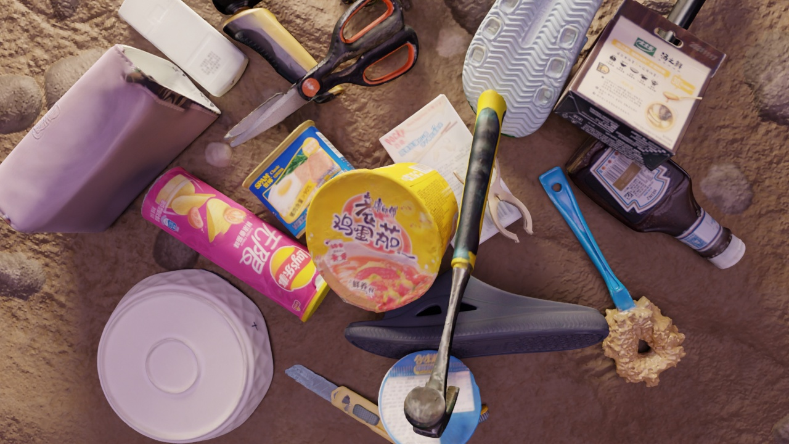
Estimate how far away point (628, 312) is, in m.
0.584
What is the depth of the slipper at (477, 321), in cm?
59.7
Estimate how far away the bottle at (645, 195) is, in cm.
58.8
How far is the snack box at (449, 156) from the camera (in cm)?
61.3
